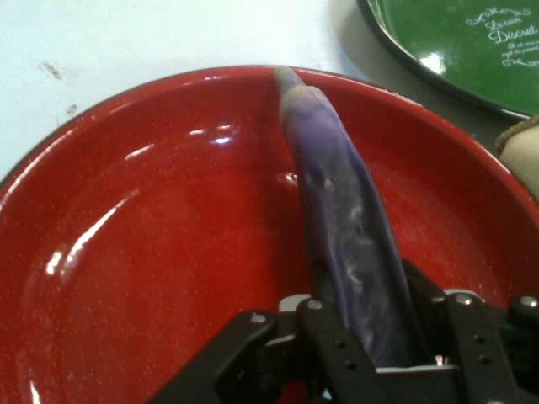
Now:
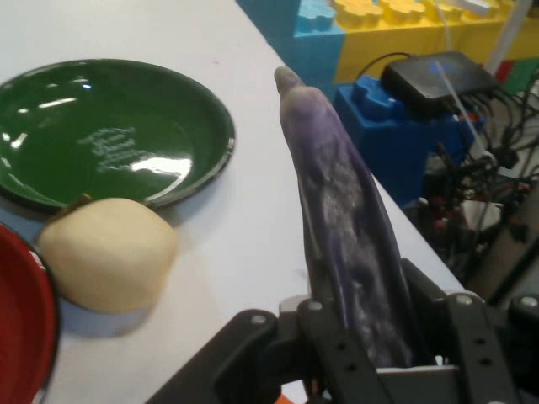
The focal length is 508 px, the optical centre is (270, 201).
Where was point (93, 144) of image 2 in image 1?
[486, 27]
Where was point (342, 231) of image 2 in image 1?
moved
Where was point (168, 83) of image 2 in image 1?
out of view
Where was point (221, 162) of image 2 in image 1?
out of view
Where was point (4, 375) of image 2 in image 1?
hidden
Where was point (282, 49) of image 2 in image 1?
out of view
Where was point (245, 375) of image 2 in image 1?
on the gripper
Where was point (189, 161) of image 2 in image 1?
out of view
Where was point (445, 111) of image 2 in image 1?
out of view
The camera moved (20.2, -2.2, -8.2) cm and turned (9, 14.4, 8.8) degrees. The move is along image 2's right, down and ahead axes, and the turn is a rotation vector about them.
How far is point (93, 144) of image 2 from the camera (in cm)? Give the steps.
In image 1: (486, 27)
Lens distortion: small
With the camera's turn undone = (486, 27) rotated by (-9, -14.4, -8.8) degrees = (322, 102)
Shift in x = 322 - 93 = 229 px
Pixels from centre = 322 - 270 = 52 px
Depth = (focal length · move right - pixels from centre · move ahead) / shift = (508 · 20.2 - 52 · (-8.2)) / 229 = (10261.6 - (-426.4)) / 229 = 10688 / 229 = 46.7 cm
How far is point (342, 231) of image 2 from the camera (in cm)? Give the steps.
In image 1: it moved, so can't triangulate
Estimated depth ≈ 17.5 cm
